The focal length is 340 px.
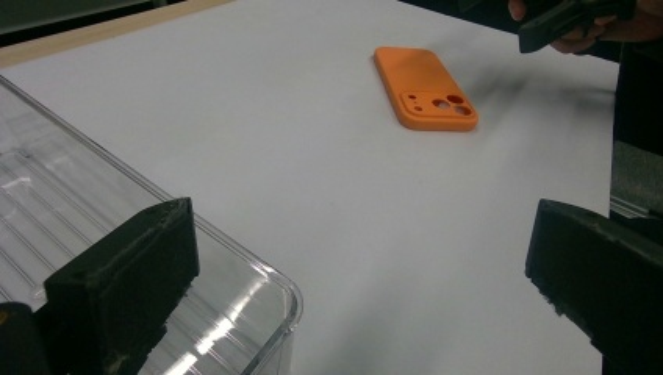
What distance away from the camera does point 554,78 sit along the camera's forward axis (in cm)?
41.1

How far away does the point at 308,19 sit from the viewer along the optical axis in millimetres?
463

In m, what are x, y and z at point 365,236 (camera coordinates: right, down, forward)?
(0.022, 0.032, 0.219)

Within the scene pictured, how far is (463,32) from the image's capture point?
48.5cm

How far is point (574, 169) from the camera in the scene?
0.960 feet

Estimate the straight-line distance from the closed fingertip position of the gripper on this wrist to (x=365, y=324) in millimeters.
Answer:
93

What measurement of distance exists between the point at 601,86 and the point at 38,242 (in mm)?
560

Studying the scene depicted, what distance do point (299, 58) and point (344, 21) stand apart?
13.7cm

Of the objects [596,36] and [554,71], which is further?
[554,71]

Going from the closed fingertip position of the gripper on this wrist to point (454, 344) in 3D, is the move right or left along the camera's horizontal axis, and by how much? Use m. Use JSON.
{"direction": "right", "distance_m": 0.055}

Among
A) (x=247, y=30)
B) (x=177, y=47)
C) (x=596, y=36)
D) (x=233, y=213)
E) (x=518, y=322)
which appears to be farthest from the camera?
(x=247, y=30)

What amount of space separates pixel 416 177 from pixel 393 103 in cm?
9.7

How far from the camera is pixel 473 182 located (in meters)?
0.27

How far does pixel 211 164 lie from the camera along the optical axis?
249 mm

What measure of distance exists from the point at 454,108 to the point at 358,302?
0.21 meters

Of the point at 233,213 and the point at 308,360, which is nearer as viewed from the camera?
the point at 308,360

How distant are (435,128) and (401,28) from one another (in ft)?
0.77

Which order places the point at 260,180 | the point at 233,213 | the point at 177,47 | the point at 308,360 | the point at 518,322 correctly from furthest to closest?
the point at 177,47 → the point at 260,180 → the point at 233,213 → the point at 518,322 → the point at 308,360

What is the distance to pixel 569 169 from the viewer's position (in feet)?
0.96

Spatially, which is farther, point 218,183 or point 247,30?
point 247,30

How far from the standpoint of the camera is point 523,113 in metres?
0.35

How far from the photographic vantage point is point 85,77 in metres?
0.31

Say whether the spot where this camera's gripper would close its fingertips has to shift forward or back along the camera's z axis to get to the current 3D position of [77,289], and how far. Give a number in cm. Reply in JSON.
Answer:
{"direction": "back", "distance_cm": 6.0}

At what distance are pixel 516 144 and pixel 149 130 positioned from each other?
317mm

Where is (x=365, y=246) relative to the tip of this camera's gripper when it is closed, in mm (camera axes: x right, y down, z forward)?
(12, 29, 101)

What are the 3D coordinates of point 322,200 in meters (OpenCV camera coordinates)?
(-0.006, 0.009, 0.237)

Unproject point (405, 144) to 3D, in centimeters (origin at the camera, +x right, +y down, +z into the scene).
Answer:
(6.4, -3.7, 29.2)
